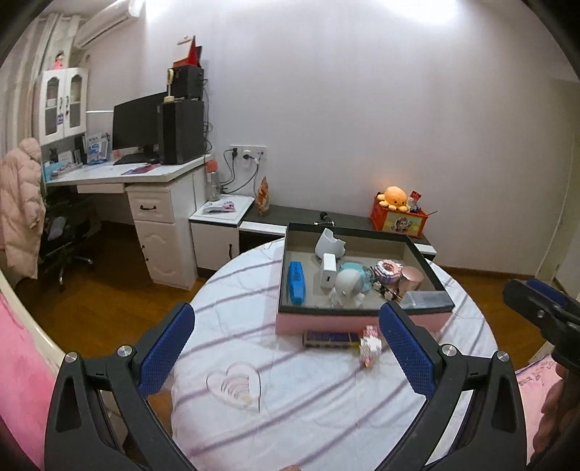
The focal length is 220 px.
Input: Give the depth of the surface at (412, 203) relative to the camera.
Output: The camera is 1.305 m from the surface at (412, 203).
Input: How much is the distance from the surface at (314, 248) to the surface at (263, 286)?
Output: About 0.159 m apart.
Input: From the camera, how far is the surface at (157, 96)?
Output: Roughly 1.043 m from the viewpoint.
